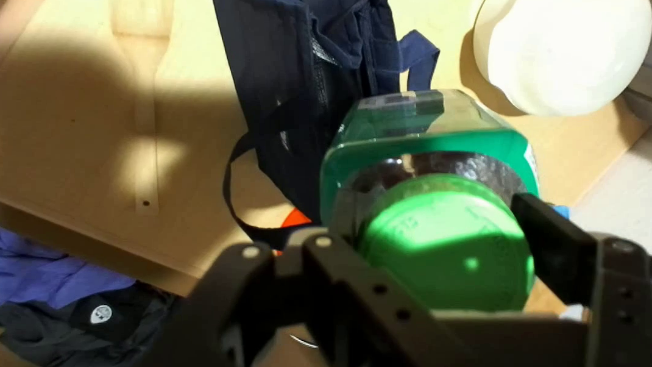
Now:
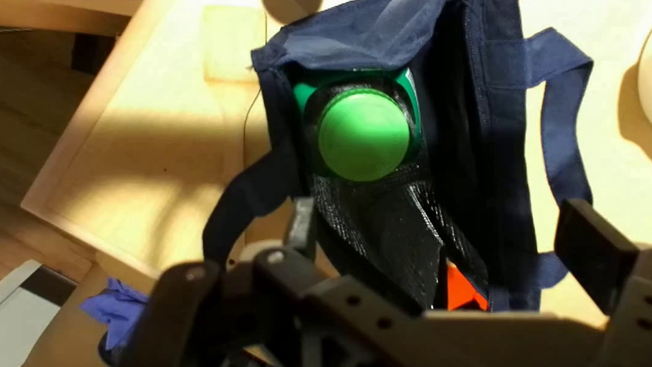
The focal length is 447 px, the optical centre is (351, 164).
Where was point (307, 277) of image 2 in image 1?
on the gripper
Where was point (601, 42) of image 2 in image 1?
[447, 14]
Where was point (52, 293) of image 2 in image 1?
out of view
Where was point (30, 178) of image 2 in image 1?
out of view
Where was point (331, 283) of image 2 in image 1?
on the gripper
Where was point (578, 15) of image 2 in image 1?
out of view
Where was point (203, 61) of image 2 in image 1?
[111, 15]
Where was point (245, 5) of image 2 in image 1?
out of view
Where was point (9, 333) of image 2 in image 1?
out of view
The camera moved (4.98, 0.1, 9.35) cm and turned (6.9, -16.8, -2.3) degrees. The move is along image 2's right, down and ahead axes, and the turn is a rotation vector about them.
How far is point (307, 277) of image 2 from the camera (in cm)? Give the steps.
Match in image 1: it moves with the camera, so can't triangulate
Depth ≈ 10.5 cm
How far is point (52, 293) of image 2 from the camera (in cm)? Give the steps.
Match in image 1: out of view, so can't triangulate
Depth ≈ 134.8 cm
